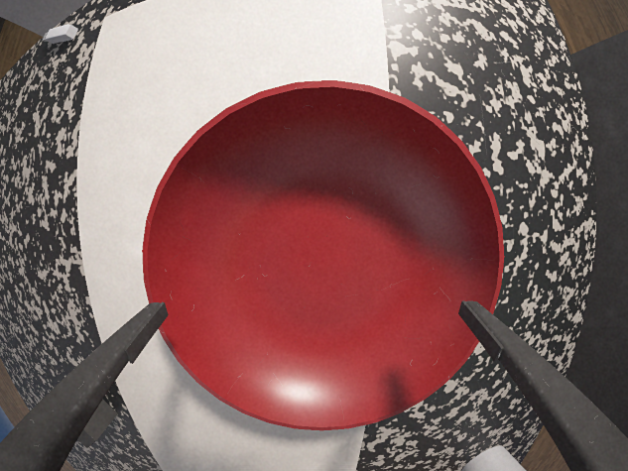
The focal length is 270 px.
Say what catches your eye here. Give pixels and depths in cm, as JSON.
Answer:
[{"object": "bowl", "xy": [322, 254], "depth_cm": 13.8}]

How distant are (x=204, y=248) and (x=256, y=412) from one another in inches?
3.54

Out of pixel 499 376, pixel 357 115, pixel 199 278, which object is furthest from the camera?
pixel 499 376

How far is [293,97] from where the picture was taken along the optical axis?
95 mm

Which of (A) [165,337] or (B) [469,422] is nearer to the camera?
(A) [165,337]

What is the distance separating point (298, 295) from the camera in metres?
0.142

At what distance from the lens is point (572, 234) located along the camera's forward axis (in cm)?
14.1

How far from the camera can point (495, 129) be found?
13.0 cm

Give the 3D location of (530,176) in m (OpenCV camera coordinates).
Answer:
(0.146, -0.040, 0.135)

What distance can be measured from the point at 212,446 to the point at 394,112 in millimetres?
275

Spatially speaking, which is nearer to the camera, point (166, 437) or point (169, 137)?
point (169, 137)

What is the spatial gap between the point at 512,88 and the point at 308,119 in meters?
0.147

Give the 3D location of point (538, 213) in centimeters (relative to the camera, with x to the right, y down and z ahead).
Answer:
(15.6, -1.5, 13.9)

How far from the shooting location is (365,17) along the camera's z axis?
0.120 metres

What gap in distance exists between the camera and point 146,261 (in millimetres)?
101

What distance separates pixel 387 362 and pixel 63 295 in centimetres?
25.2

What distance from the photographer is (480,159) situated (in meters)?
0.134

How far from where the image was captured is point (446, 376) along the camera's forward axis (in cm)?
11.1
